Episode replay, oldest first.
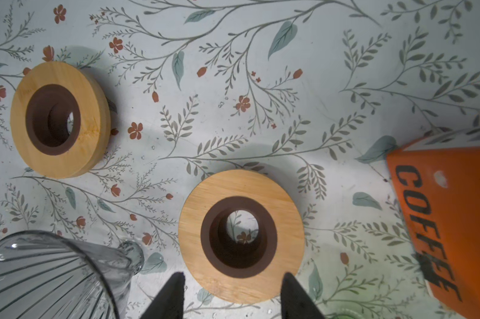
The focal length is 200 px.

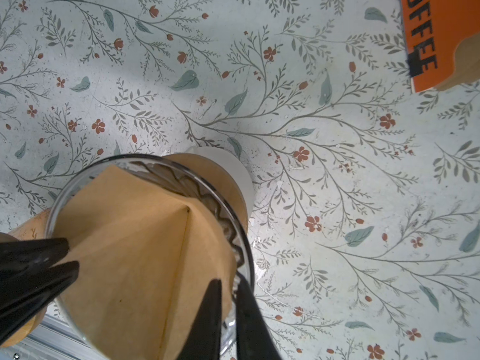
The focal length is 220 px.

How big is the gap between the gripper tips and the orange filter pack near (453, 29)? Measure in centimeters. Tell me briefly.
Approximately 23.9 cm.
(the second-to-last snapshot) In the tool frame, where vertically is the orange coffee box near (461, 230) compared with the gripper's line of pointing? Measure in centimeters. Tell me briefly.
Nudge it 0.7 cm up.
